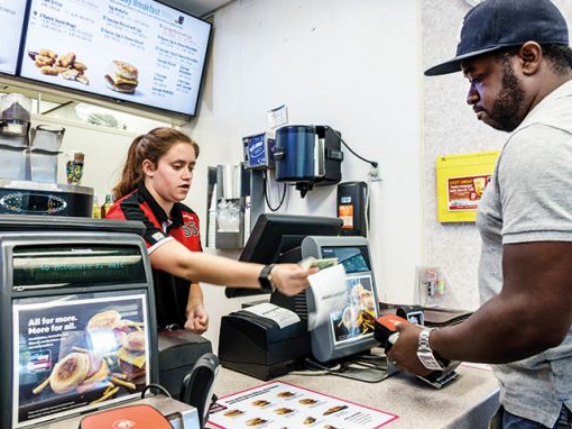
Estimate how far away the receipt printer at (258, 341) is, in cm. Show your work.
Edges: (218, 345), (310, 345)
Real size ≈ 28.1 cm
Apparent size = 310 − 218 = 92 px
Focal length ≈ 470 px
Distance from the camera = focal length × real size ÷ apparent size = 470 × 28.1 ÷ 92 = 143.6 cm
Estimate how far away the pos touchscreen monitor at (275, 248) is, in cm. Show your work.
Edges: (227, 297), (333, 217)
Real size ≈ 42.1 cm
Apparent size = √((333 − 227)² + (297 − 217)²) = 133 px
Distance from the camera = focal length × real size ÷ apparent size = 470 × 42.1 ÷ 133 = 148.8 cm
